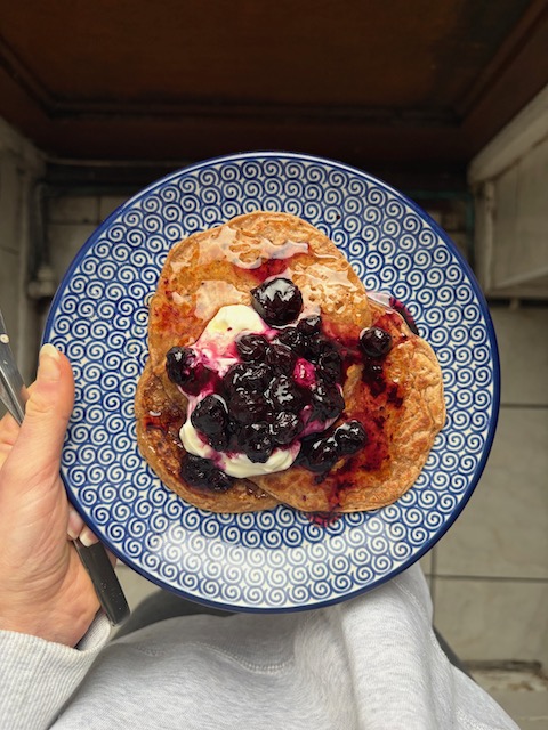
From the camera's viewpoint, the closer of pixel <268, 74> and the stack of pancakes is the stack of pancakes.
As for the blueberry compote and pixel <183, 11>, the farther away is pixel <183, 11>.
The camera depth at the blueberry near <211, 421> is 467 millimetres.
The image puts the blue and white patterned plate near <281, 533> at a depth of 508 millimetres.
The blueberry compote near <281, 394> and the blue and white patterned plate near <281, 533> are 86 millimetres apart.
